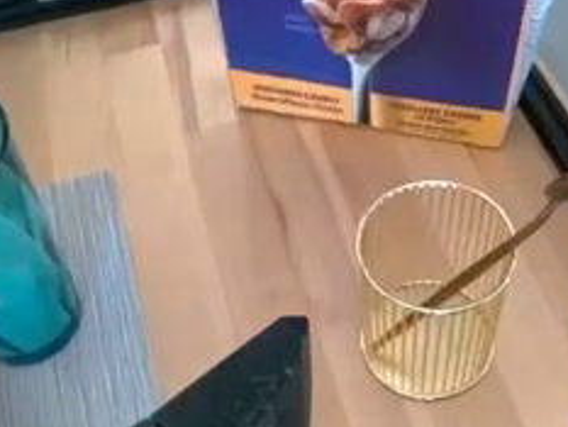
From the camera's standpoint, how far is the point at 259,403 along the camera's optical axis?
0.254ft

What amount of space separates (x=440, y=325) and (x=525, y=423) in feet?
0.319

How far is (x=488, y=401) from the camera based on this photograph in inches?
17.28

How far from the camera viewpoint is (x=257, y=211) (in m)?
0.538

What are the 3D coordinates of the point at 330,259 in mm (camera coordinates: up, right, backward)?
(-30, 31, -508)

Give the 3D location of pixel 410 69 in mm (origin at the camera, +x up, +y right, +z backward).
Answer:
(95, 84, -517)

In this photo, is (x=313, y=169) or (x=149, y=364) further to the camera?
(x=313, y=169)

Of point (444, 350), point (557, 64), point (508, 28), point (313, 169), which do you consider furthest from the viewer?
point (557, 64)

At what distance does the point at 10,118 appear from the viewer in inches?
24.27

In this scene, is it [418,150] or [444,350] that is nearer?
[444,350]

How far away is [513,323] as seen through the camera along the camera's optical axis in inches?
18.38

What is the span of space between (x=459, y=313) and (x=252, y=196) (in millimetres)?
210

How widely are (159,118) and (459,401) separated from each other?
1.003 feet

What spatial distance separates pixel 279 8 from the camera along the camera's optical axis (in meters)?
0.514

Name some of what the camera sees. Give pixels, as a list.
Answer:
- gold wire holder (435,286)

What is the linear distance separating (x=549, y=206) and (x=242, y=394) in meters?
0.301

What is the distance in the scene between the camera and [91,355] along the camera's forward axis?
0.483 meters

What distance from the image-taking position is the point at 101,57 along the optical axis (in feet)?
2.123
